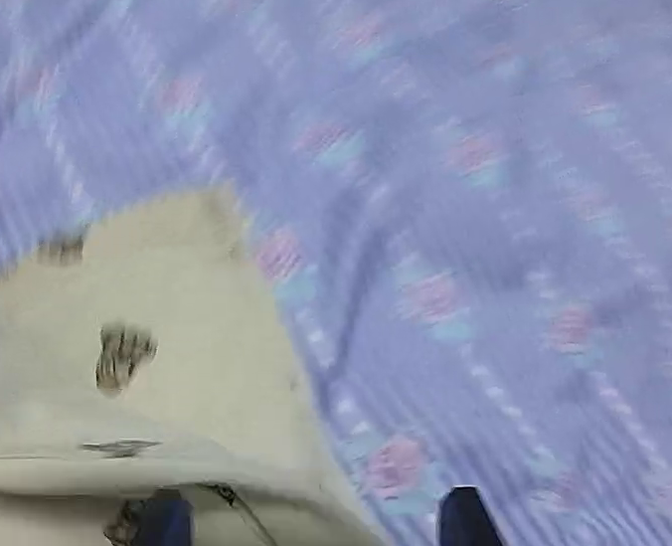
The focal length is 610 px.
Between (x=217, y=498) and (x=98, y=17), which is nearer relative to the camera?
(x=217, y=498)

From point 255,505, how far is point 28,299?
0.102 metres

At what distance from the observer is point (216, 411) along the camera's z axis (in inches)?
7.34

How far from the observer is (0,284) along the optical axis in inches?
7.54

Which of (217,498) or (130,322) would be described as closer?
(217,498)

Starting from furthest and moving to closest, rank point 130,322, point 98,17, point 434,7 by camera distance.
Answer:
point 434,7 > point 98,17 > point 130,322

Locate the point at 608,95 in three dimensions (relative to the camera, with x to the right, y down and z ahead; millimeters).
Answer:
(152, -103, 311)

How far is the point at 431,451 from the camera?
0.685ft

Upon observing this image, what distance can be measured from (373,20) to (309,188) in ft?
0.370

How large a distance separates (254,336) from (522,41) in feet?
0.751

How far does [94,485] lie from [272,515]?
50 millimetres

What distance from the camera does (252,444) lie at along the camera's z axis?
0.610 ft

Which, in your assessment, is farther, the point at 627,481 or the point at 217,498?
the point at 627,481

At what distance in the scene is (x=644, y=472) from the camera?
0.224m

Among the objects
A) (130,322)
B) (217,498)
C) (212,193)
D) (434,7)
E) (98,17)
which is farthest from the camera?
(434,7)

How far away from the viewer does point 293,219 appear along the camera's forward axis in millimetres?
232

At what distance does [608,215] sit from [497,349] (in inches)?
3.84

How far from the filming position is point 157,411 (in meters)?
0.180

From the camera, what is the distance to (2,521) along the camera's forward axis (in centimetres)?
14.2

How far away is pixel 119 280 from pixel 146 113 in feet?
0.271

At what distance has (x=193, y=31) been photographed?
10.39 inches

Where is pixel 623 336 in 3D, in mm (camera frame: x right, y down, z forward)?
(126, 25, 247)

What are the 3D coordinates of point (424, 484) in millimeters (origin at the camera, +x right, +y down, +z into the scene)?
(32, 73, 203)
